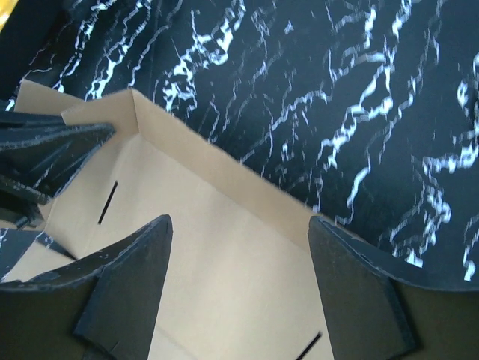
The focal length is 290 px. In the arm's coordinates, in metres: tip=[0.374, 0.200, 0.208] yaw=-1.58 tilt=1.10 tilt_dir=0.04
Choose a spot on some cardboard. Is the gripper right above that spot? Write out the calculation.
Cardboard: pixel (240, 299)
Where the gripper would land: (255, 236)
Offset right in the picture ≈ -0.018 m
Offset up in the picture ≈ -0.063 m
Picture right, in the arm's axes = (cos(yaw), sin(yaw)) = (cos(-1.58), sin(-1.58)) = (-0.009, -1.000)
Picture up, in the arm's axes = (-sin(yaw), cos(yaw)) = (1.000, -0.009)
Move = offset right × picture right + offset up × picture up = -0.018 × (-0.009, -1.000) + (-0.063) × (1.000, -0.009) = (-0.063, 0.019) m
Target = tip + move = (0.374, 0.200) + (-0.063, 0.019) = (0.311, 0.219) m
Length of the move = √((-0.063)² + 0.019²) = 0.066 m
Lined up (within 0.02 m)? 0.066 ≥ 0.02, so no
